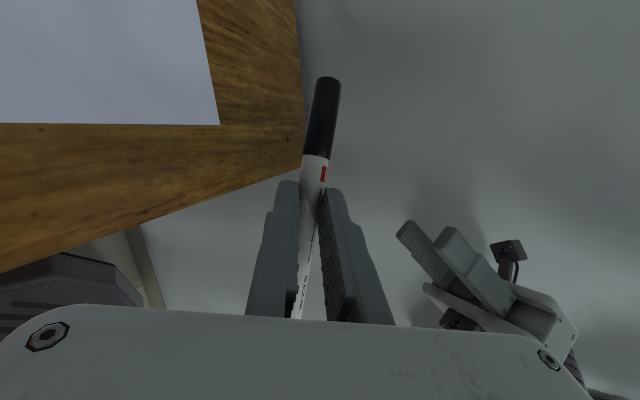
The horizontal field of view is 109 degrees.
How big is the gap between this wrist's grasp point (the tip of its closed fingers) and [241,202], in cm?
46.2

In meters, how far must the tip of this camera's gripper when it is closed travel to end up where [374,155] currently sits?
0.30

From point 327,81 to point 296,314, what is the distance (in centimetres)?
12.8

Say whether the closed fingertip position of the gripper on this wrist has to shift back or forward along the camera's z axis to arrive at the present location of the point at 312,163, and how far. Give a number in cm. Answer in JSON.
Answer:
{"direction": "back", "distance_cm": 2.1}

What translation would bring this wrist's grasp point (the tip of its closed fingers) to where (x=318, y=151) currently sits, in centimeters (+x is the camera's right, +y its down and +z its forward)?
(0.7, -1.8, -2.2)

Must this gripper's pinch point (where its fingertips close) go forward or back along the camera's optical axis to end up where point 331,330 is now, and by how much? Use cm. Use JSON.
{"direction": "back", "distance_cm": 10.0}

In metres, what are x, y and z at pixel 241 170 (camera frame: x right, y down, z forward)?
(-0.092, -0.035, 0.269)

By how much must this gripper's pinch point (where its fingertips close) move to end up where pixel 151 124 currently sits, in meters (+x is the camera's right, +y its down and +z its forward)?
(-0.122, -0.050, 0.031)

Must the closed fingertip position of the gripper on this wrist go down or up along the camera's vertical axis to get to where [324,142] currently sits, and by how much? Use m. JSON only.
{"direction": "up", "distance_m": 0.023}

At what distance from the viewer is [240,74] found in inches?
10.39

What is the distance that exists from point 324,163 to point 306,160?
1.0 centimetres

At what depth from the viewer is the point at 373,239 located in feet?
1.52

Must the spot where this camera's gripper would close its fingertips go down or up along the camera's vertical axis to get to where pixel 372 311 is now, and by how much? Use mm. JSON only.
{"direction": "down", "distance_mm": 40}

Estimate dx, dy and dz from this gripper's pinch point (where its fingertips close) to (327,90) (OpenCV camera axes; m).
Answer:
(0.012, -0.051, -0.021)

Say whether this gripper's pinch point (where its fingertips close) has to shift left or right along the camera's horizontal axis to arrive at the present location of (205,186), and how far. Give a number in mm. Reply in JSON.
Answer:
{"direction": "left", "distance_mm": 104}

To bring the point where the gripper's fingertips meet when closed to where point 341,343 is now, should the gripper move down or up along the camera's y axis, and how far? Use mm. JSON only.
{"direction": "down", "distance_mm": 35}

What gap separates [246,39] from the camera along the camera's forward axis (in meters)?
0.27

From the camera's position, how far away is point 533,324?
184 mm

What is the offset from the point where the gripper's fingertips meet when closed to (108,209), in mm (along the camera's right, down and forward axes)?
(-133, 14, 8)
